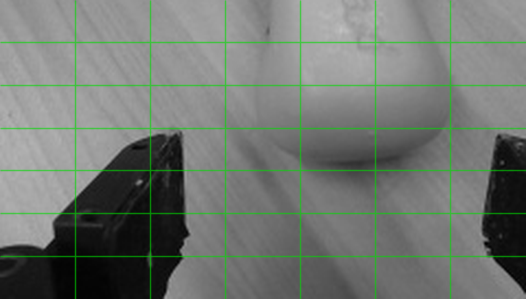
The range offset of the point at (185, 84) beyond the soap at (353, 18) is 0.03 metres.
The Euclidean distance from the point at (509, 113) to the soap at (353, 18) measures 0.06 metres.
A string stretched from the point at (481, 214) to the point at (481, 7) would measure 0.07 metres.
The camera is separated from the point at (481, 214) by 0.13 metres.
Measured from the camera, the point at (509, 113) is 0.14 metres away.
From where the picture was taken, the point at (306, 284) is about 0.13 metres away.
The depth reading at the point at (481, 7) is 0.15 metres.
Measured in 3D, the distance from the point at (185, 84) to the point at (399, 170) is 0.07 metres.
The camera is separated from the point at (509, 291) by 0.13 metres.
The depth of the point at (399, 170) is 0.14 metres.
